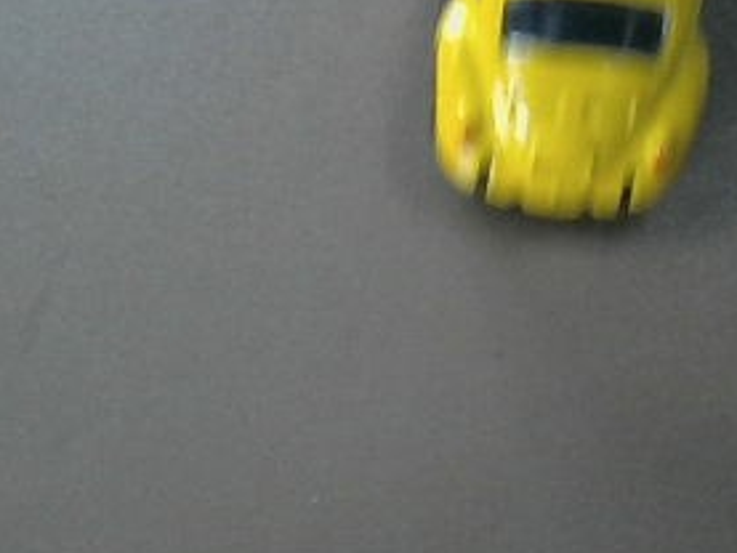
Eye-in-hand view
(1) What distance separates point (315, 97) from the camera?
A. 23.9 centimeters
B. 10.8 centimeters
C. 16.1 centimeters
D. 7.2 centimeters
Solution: A
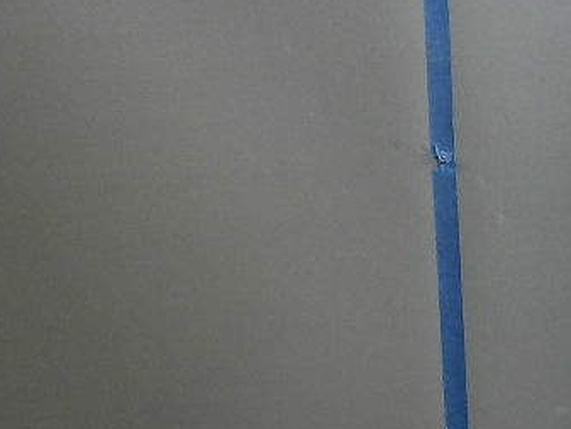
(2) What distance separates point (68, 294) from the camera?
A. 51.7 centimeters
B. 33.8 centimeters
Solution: B
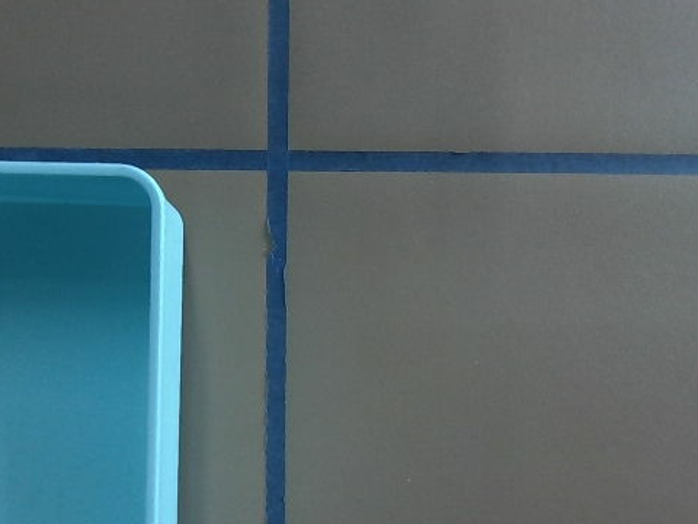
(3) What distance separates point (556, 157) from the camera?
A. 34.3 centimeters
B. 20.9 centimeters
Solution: A
